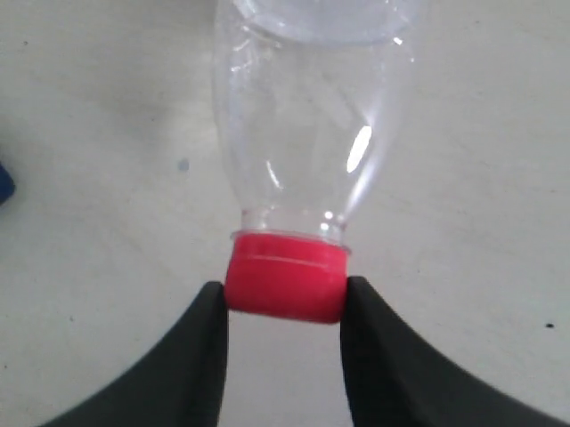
I'm checking: the point at (540, 232) further than 8 centimeters from the camera? Write 1 for yes and 0 for no. 1
I'm checking: the point at (360, 29) further than 30 centimeters from the camera? Write 1 for yes and 0 for no. 0
I'm checking: the point at (329, 44) further than 32 centimeters from the camera? Write 1 for yes and 0 for no. 0
